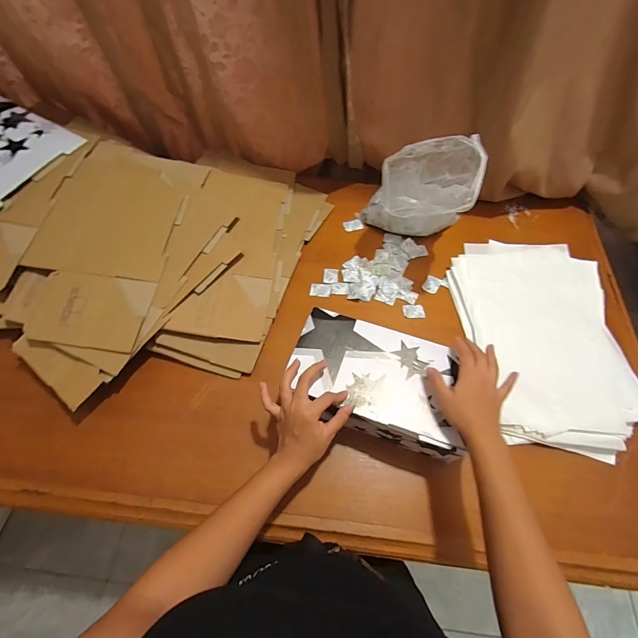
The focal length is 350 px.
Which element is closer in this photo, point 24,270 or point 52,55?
point 24,270

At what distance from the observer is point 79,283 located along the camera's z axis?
25.11 inches

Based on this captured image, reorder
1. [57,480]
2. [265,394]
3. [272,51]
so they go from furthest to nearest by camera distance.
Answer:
[272,51]
[57,480]
[265,394]

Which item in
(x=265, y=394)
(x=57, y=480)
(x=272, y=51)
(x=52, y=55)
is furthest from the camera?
(x=52, y=55)

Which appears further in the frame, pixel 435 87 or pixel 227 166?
pixel 227 166

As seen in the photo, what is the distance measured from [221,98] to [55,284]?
48.6 cm

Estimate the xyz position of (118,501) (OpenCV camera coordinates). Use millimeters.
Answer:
(-314, 286, 551)

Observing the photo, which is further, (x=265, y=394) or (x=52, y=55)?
(x=52, y=55)

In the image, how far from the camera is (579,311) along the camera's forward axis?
2.246ft

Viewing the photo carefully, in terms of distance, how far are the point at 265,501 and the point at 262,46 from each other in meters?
0.752

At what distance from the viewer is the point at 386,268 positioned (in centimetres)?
73.6

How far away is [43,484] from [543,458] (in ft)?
2.644

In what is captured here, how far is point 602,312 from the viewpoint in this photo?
68.3 cm

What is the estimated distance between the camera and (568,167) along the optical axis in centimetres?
75.0

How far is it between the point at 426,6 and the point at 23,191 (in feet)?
2.671

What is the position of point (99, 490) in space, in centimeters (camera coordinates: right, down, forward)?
(-34.7, 27.2, 55.6)

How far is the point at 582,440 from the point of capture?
0.561m

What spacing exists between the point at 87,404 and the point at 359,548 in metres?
0.503

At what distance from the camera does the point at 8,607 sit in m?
1.132

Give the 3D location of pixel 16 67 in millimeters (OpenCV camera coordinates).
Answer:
(-688, -573, 803)

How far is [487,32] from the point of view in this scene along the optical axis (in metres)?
0.571

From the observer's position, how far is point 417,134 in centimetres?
76.0

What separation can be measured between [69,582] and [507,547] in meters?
1.488
